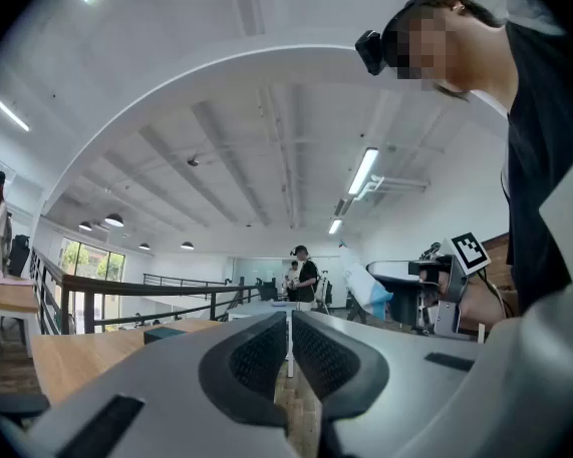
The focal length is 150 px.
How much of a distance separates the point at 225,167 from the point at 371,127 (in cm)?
312.9

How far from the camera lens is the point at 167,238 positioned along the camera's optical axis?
21.833 ft

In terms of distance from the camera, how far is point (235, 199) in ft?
16.920

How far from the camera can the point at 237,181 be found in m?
3.870

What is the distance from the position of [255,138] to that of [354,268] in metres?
3.232

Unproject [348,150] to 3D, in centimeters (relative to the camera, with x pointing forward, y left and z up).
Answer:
(277.6, -125.0, 160.1)

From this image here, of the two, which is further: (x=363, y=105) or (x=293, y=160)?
(x=293, y=160)

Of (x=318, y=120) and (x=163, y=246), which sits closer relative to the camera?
(x=318, y=120)

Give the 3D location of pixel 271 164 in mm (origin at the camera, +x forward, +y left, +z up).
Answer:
(3471, 360, 1531)

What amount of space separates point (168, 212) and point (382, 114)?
24.293 feet

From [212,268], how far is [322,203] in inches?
215.14

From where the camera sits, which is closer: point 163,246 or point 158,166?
point 158,166

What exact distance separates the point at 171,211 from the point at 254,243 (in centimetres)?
379.7

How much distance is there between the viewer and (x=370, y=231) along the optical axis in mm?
5314

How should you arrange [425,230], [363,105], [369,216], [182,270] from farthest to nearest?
[182,270]
[369,216]
[425,230]
[363,105]

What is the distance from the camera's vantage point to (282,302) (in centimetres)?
250.6

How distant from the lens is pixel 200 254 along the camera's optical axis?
21.442 ft

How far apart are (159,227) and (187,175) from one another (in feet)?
14.383

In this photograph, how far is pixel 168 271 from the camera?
612.0 centimetres

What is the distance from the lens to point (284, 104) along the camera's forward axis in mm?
1910

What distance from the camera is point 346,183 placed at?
3.794 metres

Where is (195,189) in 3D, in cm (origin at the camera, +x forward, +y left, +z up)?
(417.9, 276.5, 120.5)

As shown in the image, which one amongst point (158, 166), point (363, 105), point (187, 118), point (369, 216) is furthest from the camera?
point (369, 216)
